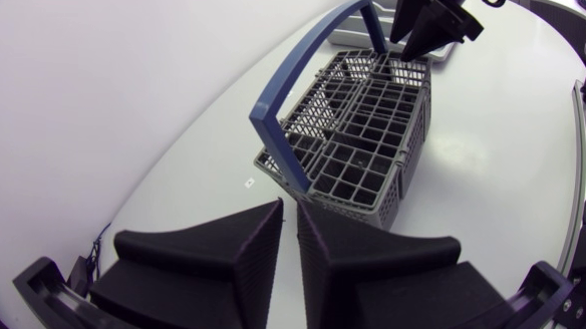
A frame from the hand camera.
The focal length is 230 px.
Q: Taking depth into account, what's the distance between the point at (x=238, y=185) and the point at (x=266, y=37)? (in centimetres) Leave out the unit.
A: 54.9
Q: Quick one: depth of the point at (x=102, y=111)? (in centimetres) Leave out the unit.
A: 46.0
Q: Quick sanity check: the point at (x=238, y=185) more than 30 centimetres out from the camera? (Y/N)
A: Y
